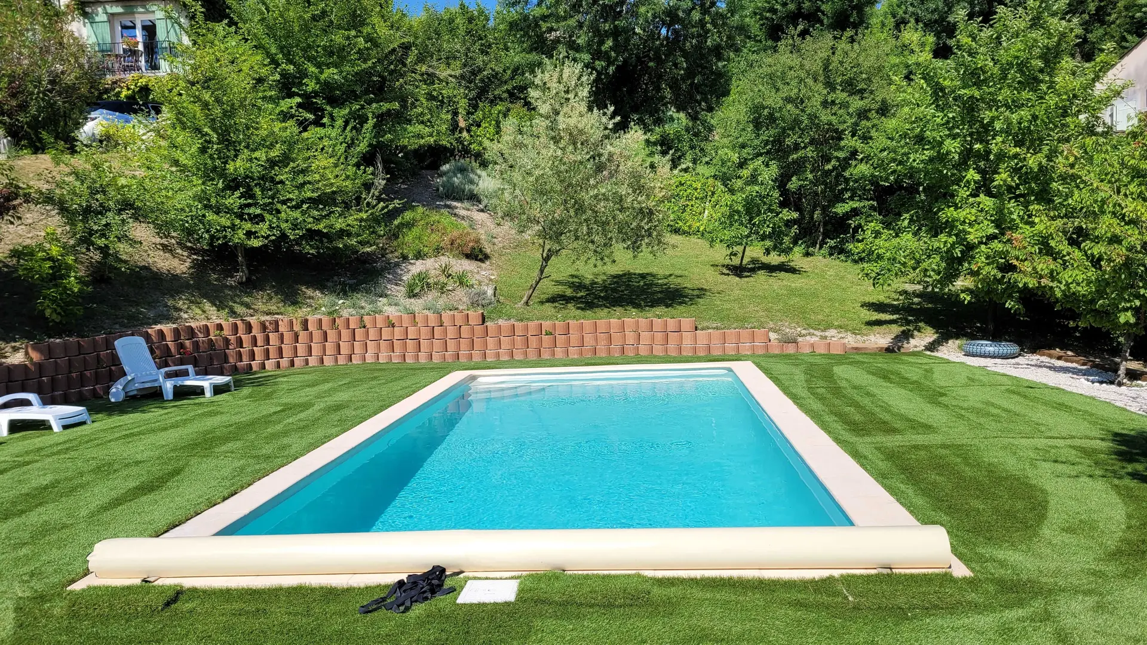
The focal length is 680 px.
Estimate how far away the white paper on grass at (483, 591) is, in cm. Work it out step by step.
Opposite edges: (461, 591), (517, 591)
Physical size ≈ 34.4 cm
Size in pixels = 517 − 461 = 56 px
Depth = focal length × physical size / size in pixels = 680 × 34.4 / 56 = 417.7 cm
